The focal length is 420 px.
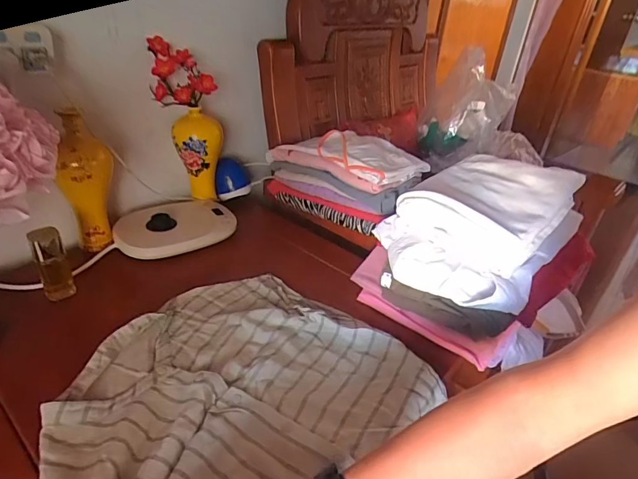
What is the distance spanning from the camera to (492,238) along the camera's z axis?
0.566 metres

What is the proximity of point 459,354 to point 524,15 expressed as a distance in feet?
7.299

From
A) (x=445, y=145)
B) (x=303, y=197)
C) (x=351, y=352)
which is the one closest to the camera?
(x=351, y=352)

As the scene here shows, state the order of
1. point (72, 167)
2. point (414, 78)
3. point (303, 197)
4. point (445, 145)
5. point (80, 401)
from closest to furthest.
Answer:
point (80, 401)
point (72, 167)
point (303, 197)
point (445, 145)
point (414, 78)

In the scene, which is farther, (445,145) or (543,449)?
(445,145)

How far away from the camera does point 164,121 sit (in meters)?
0.785

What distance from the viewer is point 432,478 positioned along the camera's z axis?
346 millimetres

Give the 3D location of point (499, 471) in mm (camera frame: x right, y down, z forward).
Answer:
(151, 194, 350)

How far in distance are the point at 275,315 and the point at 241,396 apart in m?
0.143

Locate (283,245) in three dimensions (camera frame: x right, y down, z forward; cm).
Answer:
(-7.3, 1.3, 87.0)

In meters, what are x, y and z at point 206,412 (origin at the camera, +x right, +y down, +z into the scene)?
(-0.132, 0.202, 0.490)

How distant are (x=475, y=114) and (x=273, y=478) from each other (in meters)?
1.062

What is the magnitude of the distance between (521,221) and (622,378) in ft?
1.059

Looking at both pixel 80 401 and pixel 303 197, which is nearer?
pixel 80 401

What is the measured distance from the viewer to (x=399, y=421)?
20.17 inches

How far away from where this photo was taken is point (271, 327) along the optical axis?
62.1cm

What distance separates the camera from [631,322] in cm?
27.2

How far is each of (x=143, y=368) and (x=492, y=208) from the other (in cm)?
52.6

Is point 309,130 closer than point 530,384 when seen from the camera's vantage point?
No

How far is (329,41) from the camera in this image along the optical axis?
0.968m

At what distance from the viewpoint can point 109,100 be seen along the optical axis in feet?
2.429

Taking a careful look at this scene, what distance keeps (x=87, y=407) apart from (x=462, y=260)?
50.6 cm

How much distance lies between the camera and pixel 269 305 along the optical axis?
2.187 feet
